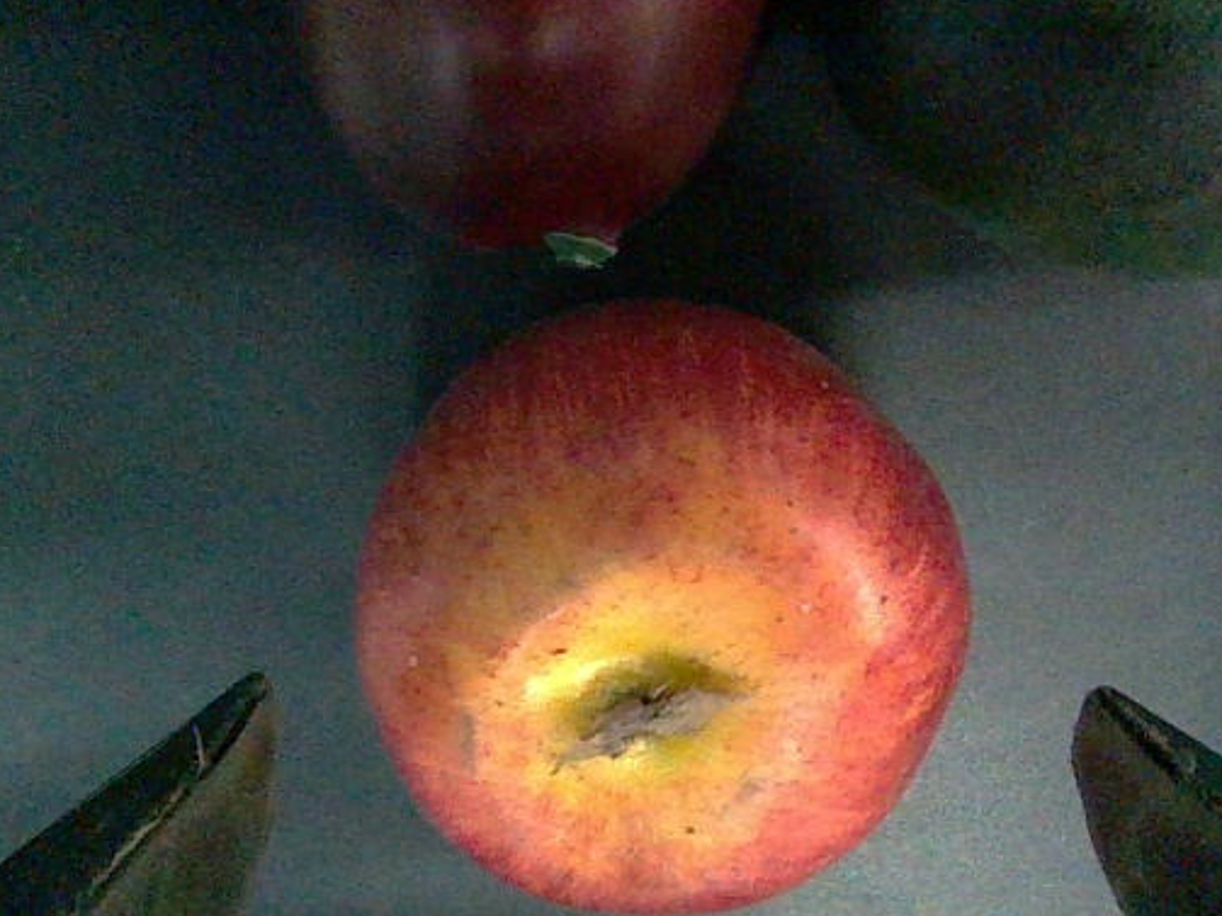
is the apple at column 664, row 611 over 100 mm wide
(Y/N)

N.

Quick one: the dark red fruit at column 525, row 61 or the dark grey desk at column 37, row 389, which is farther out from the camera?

dark grey desk

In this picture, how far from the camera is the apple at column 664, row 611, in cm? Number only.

10.1

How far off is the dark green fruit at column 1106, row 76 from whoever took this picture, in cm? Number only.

9.4

